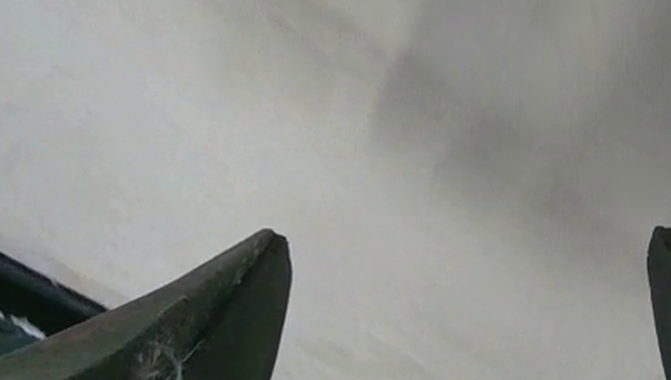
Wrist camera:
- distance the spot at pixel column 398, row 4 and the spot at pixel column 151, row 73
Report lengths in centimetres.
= 7.9
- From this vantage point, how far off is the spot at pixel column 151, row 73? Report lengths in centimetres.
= 20.9
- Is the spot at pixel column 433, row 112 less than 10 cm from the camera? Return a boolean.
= False
